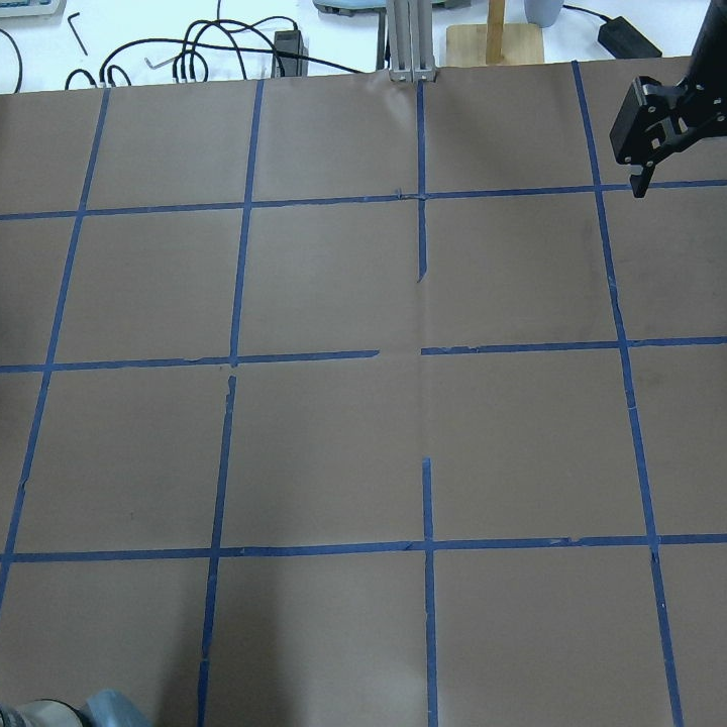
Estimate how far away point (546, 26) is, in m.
1.20
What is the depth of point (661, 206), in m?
0.95
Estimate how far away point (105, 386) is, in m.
0.89
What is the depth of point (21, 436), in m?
0.87
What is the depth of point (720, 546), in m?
0.77
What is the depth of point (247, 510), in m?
0.81
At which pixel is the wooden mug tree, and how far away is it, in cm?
(494, 41), 114.4 cm
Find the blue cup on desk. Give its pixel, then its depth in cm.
(541, 13), 117.9 cm
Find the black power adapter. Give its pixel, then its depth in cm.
(618, 36), 116.2 cm
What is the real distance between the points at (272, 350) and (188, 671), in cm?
38.0
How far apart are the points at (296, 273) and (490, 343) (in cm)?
27.7
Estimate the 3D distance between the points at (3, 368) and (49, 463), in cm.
15.4
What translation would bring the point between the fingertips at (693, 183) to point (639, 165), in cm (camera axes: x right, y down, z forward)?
-5.4, -0.5, -3.3
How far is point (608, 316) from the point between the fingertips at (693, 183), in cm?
33.2
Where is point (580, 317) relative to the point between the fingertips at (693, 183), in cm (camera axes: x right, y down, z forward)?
-1.4, 8.8, 32.2
